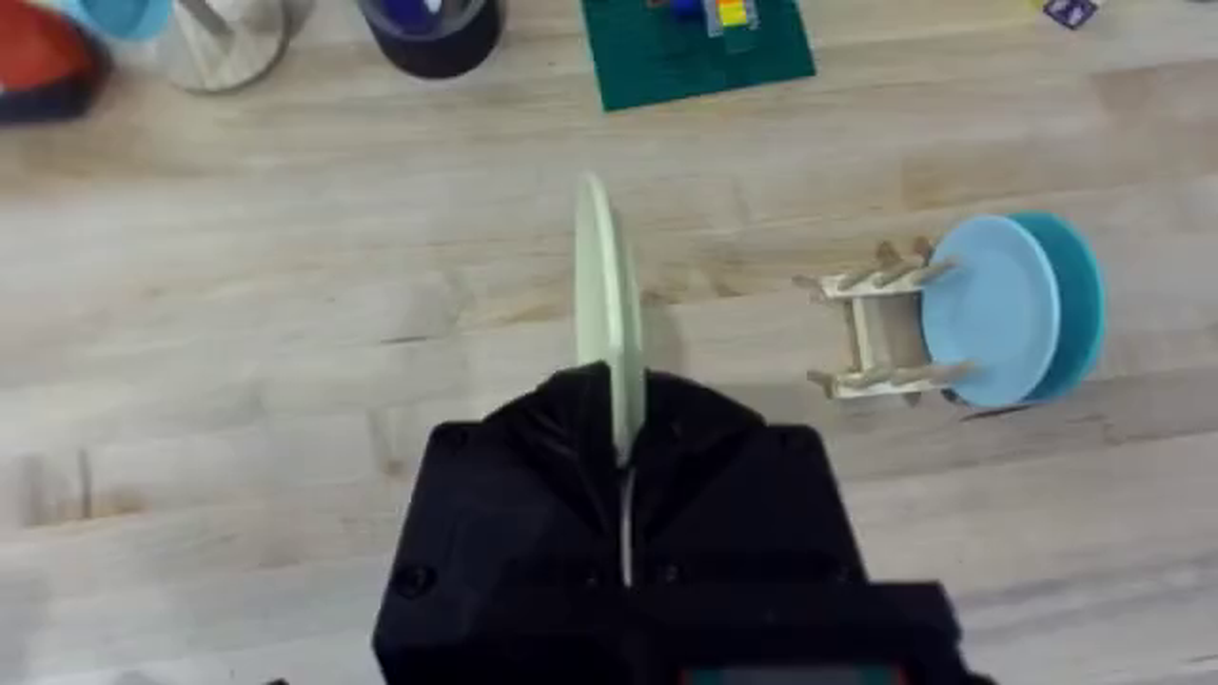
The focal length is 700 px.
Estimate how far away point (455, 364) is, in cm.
47.2
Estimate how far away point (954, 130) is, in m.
0.512
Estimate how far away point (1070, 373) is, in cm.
38.2
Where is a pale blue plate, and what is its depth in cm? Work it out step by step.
Location: (992, 303)
Endpoints: (991, 215), (991, 406)
Size in pixels = 406 - 215 = 191 px
Actual size ≈ 11.2 cm
Distance from the camera = focal length × actual size / size in pixels = 700 × 11.2 / 191 = 41.0 cm
